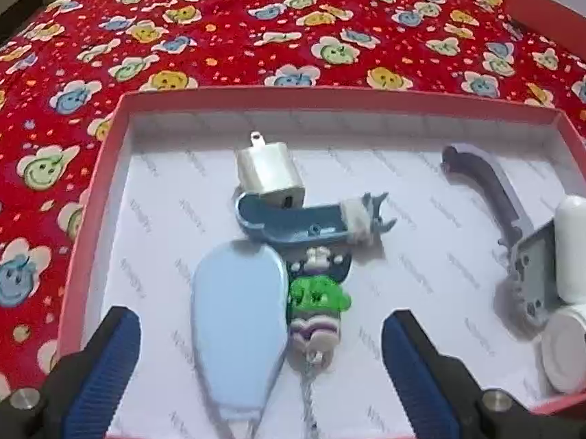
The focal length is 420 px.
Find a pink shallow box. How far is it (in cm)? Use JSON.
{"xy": [160, 196], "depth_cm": 21.6}
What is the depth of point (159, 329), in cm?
17.4
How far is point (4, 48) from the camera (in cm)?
38.2
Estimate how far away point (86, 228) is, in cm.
17.0
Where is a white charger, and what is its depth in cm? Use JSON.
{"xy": [266, 171], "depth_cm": 19.4}
